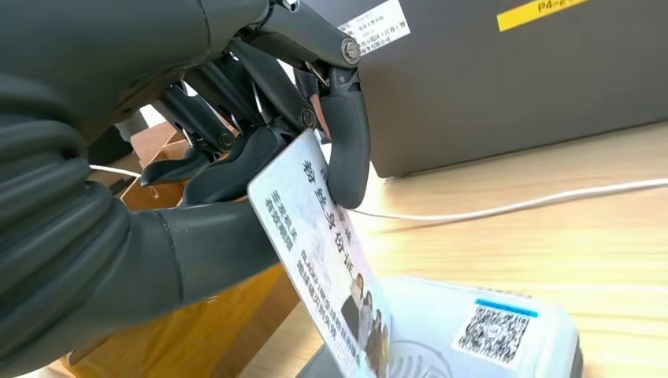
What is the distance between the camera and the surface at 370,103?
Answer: Roughly 30.6cm from the viewpoint.
